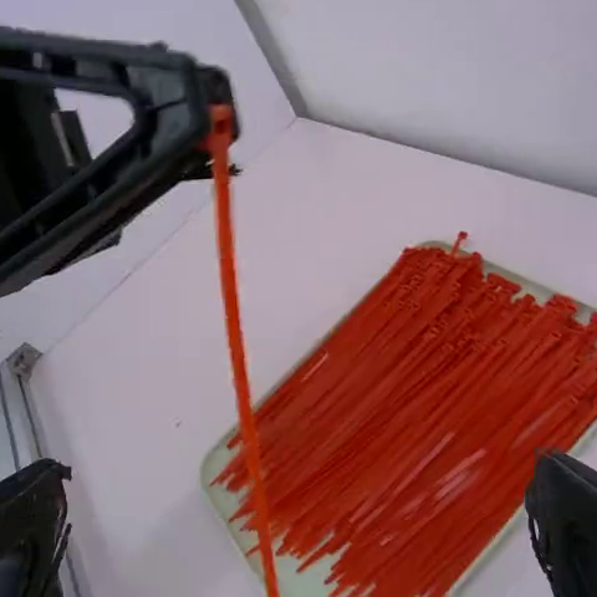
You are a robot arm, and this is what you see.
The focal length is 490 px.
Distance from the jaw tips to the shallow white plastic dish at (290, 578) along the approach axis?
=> That'd be 20.1 centimetres.
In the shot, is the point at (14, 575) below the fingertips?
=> Yes.
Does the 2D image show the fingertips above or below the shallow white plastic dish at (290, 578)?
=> In the 2D image, the fingertips are above the shallow white plastic dish at (290, 578).
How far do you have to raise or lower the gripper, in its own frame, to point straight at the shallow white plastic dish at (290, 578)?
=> Move 32.1 centimetres down.
